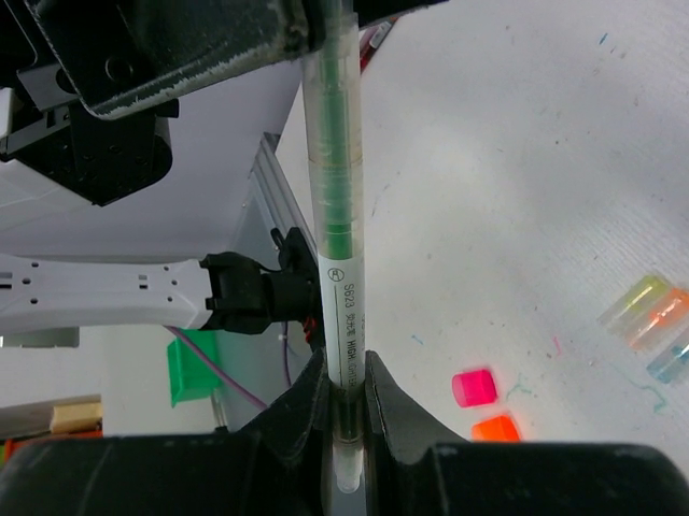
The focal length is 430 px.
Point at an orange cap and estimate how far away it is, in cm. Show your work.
Position in the image: (495, 429)
Edge pixels: (472, 427), (516, 427)
Size in pixels = 516 - 472 = 44 px
True size ≈ 3.4 cm
Depth = focal length · true size / size in pixels = 430 · 3.4 / 44 = 33.2 cm
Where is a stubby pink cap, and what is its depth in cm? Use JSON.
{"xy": [475, 386], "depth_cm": 32.7}
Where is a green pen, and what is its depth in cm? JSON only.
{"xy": [335, 215], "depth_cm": 7.8}
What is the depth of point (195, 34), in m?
0.061
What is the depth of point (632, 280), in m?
0.244
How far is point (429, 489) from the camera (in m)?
0.032
